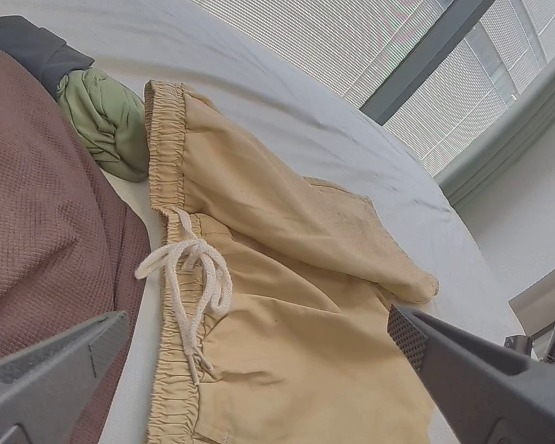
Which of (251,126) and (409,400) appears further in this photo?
(251,126)

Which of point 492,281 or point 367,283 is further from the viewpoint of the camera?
point 492,281

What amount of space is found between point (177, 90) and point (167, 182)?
0.088 metres

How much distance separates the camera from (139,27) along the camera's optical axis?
0.404 m

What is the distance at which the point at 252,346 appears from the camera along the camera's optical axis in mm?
214

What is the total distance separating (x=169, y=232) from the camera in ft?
0.675

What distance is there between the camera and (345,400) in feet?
0.798

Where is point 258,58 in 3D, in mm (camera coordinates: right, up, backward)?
(-52, 495, -751)

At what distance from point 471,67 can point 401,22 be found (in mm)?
493

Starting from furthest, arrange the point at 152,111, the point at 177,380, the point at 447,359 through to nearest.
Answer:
the point at 152,111, the point at 177,380, the point at 447,359

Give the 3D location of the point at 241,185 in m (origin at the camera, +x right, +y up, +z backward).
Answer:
(-0.029, 0.030, -0.228)

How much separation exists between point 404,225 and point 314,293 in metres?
0.438

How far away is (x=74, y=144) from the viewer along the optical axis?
0.184 meters

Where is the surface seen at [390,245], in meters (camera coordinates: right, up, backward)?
(0.182, -0.041, -0.441)

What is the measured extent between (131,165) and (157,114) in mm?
62

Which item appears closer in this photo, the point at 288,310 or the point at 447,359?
the point at 447,359

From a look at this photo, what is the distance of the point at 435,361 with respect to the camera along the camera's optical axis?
0.073 metres

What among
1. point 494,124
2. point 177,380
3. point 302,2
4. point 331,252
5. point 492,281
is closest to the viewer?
point 177,380

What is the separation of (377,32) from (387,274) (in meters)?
1.308

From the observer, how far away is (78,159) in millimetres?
179

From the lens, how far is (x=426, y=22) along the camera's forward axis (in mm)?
1096

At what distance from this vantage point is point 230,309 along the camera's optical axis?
0.211 metres

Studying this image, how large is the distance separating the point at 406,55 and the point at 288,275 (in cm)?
151.2
